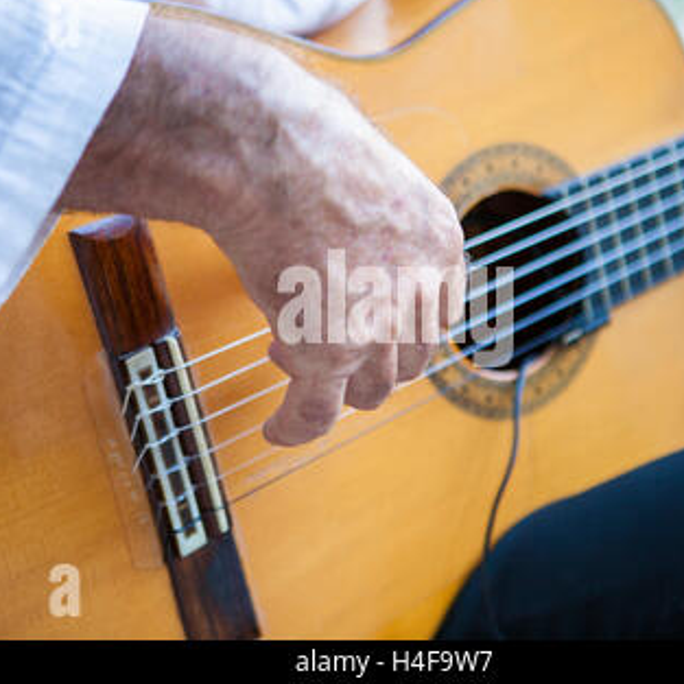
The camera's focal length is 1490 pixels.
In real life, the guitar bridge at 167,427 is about 18 centimetres long.
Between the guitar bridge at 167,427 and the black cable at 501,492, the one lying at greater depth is the black cable.
